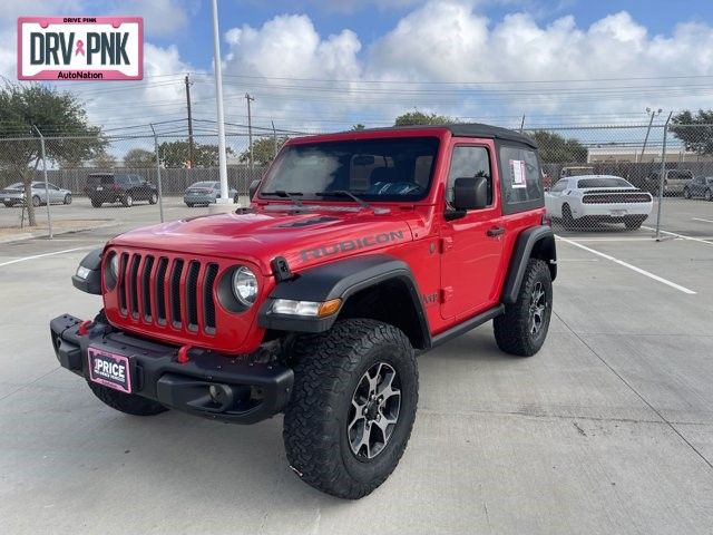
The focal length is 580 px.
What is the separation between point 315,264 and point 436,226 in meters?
1.02

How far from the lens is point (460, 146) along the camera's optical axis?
3.84 meters

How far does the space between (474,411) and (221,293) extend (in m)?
2.00

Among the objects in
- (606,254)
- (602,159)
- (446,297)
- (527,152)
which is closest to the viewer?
(446,297)

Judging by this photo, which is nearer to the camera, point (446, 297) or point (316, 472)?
point (316, 472)

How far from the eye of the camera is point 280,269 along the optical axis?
257cm

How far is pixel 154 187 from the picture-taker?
1185 inches

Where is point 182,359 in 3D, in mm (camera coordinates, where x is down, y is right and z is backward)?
(414, -786, -2613)

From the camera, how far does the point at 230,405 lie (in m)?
2.46

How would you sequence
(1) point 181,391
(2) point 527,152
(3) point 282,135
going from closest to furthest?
(1) point 181,391
(2) point 527,152
(3) point 282,135

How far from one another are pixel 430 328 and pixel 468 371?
1279 millimetres

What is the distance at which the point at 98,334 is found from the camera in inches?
121

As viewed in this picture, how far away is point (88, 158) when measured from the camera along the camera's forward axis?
65.4 feet

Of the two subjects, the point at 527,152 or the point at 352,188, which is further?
the point at 527,152

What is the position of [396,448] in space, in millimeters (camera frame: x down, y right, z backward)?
(927, 202, -2967)

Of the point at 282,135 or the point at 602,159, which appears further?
the point at 602,159

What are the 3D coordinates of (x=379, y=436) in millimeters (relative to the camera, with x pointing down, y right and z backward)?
(858, 116, -2945)

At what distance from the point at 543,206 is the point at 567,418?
2.15 metres

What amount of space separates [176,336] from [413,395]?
4.10 feet

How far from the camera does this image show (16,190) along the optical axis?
28.0 m

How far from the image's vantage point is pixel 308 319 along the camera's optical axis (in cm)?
243

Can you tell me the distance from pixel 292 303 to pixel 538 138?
669 inches

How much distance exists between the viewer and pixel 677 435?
3.44 m
